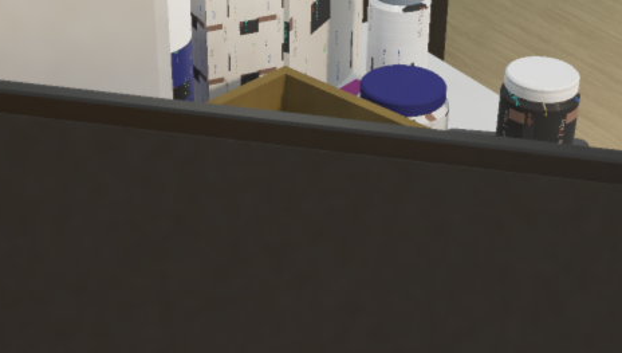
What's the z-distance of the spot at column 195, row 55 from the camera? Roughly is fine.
Roughly 114 cm
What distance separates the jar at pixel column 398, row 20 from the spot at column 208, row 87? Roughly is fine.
Roughly 21 cm
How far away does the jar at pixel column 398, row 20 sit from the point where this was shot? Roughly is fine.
Roughly 122 cm
